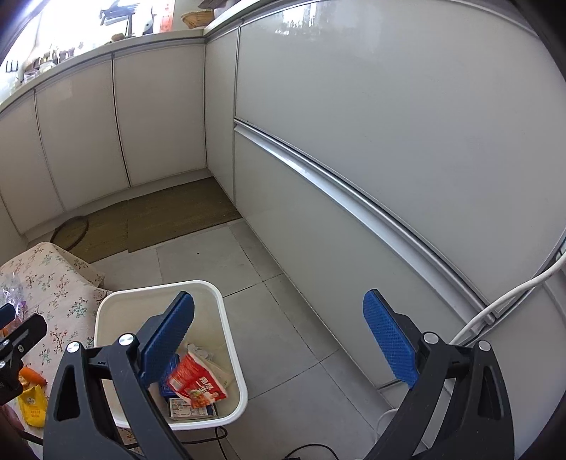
From the viewpoint of this photo, point (259, 389) is 417 millimetres away.
From the viewpoint of this photo, point (350, 78) is 226 millimetres away.
From the viewpoint of this photo, point (213, 99) is 691 millimetres away.
